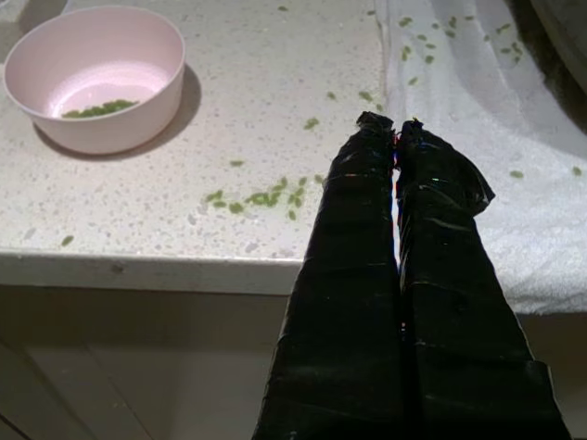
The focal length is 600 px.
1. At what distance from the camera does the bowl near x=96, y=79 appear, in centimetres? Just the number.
46.0
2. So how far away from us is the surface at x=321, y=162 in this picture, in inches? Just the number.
15.9
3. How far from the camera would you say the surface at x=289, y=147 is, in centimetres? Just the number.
41.4
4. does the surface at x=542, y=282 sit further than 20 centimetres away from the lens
yes
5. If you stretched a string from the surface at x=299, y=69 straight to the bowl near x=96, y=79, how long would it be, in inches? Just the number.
6.0
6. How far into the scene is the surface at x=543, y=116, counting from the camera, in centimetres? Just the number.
41.9
